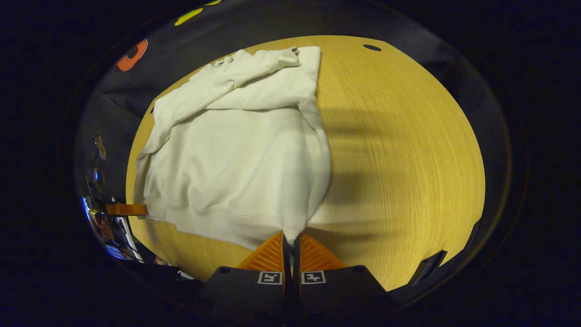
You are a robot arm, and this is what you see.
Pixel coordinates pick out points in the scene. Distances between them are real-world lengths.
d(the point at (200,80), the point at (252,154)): 35.6 centimeters
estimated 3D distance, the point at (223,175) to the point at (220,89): 20.0 centimeters
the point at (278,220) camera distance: 14.3 centimeters
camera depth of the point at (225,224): 15.8 centimeters
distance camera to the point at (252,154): 18.0 centimeters
